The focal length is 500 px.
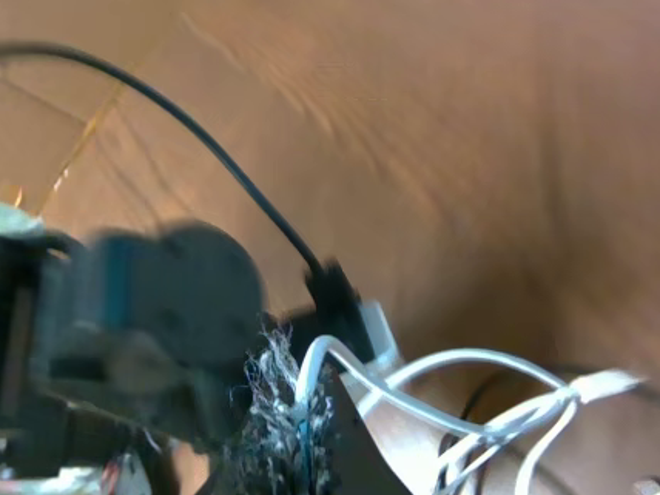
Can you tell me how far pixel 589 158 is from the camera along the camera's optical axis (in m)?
0.38

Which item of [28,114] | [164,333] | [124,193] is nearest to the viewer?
[164,333]

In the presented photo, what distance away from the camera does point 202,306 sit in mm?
184

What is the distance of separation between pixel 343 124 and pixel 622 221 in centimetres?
28.4

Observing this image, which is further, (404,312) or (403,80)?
(403,80)

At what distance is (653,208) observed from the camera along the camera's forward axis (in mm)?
348

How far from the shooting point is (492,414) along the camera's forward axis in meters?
0.36

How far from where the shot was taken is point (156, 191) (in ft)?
2.35

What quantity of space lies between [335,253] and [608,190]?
231 mm

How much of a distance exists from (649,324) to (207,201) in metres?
0.48

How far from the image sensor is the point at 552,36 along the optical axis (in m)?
0.43

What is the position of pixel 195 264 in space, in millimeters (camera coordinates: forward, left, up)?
(188, 52, -6)

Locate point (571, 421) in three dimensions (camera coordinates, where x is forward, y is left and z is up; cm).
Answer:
(33.6, -15.4, -11.2)

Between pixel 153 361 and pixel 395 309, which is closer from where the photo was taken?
pixel 153 361

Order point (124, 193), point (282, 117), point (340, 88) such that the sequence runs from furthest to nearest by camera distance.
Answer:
point (124, 193) > point (282, 117) > point (340, 88)

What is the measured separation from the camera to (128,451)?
53.4cm

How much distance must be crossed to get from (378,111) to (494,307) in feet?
0.77

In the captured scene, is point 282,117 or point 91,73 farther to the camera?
point 91,73

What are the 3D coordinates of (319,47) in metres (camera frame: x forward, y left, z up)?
(0.604, 0.013, 0.244)

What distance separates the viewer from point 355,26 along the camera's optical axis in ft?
1.89

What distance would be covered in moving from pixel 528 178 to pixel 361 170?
0.528ft

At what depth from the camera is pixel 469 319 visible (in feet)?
1.29

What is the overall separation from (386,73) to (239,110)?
0.733ft
